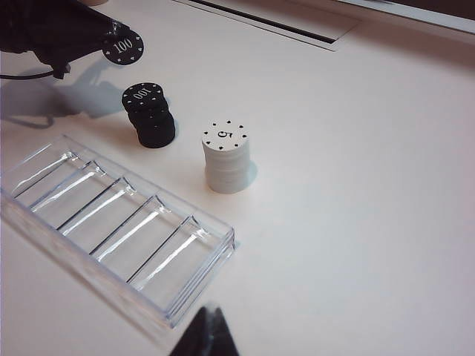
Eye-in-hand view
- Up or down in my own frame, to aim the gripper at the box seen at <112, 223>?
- Down
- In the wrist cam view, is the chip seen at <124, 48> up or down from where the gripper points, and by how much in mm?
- Up by 17 millimetres
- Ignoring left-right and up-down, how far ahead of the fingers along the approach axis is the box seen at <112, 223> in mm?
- 162 millimetres
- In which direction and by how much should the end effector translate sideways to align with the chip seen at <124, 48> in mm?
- Left by 109 millimetres
